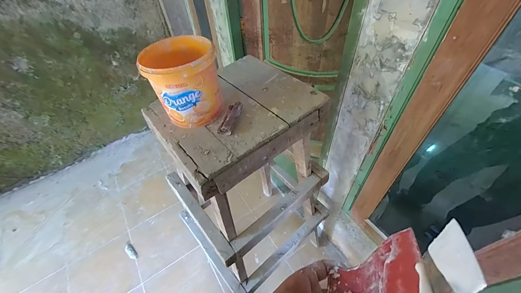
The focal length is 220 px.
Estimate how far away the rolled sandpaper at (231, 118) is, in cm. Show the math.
Edge pixels: (238, 101), (223, 134)
Actual size ~ 8.9 cm
Size in the image = sqrt((238 - 223)**2 + (134 - 101)**2) = 36 px
Distance = focal length * actual size / size in the image = 220 * 8.9 / 36 = 54.4 cm
